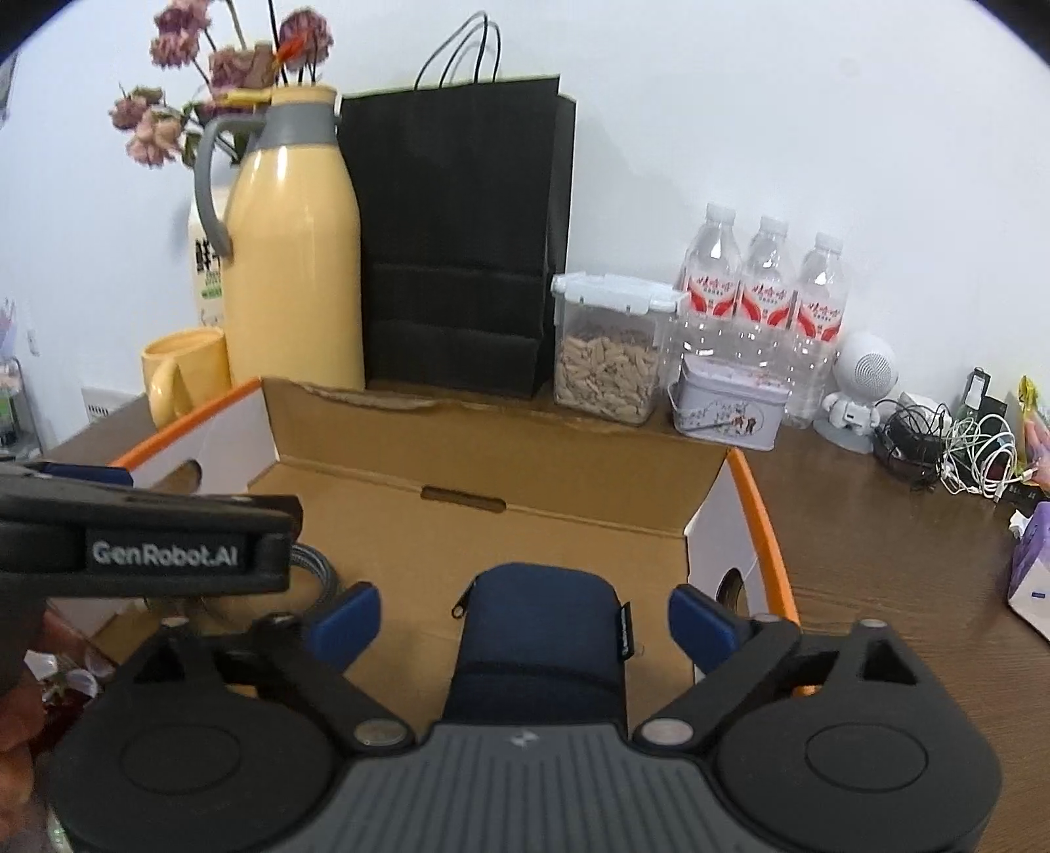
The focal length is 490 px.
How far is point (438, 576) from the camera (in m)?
0.259
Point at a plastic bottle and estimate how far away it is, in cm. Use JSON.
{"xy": [821, 283], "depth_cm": 42.4}
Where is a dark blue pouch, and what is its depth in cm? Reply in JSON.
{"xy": [545, 647], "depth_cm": 18.2}
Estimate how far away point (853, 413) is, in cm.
46.5
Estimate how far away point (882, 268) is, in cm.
41.8
